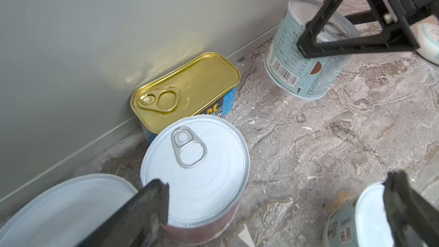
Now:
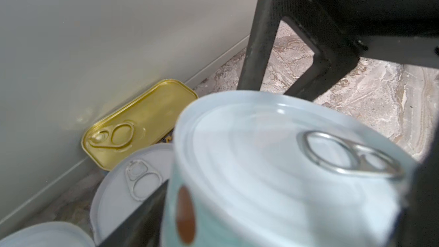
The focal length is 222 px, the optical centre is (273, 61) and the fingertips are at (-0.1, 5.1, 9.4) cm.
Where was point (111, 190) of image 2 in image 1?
[160, 152]
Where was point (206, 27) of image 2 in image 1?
[251, 6]
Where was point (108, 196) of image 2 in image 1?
[157, 157]
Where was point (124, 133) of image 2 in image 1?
[170, 99]
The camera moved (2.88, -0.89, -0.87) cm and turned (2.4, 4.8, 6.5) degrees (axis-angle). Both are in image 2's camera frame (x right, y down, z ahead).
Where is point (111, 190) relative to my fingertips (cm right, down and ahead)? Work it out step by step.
Match in image 1: (160, 152)
Lens distortion: small
Without the rotation = (160, 152) rotated by (-2.4, -4.8, -6.5) degrees = (145, 182)
Parallax in x = 145 − 111 = 34 px
Pixels from centre = 145 − 273 = -128 px
Depth = (focal length × move right − pixels from centre × move ahead) ÷ parallax = (222 × 2.88 − (-128) × (-0.87)) ÷ 34 = (639.36 − 111.36) ÷ 34 = 528 ÷ 34 = 15.5 cm
Right of the camera ≈ -11.3 cm
Down from the camera ≈ 8.4 cm
Offset = (right, down, depth) − fingertips = (-11.3, 8.4, 15.5) − (-0.1, 5.1, 9.4) = (-11.2, 3.3, 6.1) cm
Is that point where the fingertips would close? no
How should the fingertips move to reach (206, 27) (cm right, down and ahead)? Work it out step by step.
Match in image 1: (251, 6)
Lens distortion: small
Without the rotation = (251, 6) rotated by (-2.4, -4.8, -6.5) degrees = (227, 19)
Parallax in x = 227 − 206 = 21 px
Pixels from centre = 227 − 273 = -46 px
Depth = (focal length × move right − pixels from centre × move ahead) ÷ parallax = (222 × 2.88 − (-46) × (-0.87)) ÷ 21 = (639.36 − 40.02) ÷ 21 = 599.34 ÷ 21 = 28.5 cm
Right of the camera ≈ -8.5 cm
Down from the camera ≈ -4.0 cm
Offset = (right, down, depth) − fingertips = (-8.5, -4.0, 28.5) − (-0.1, 5.1, 9.4) = (-8.4, -9.1, 19.1) cm
Is that point where the fingertips would close? no
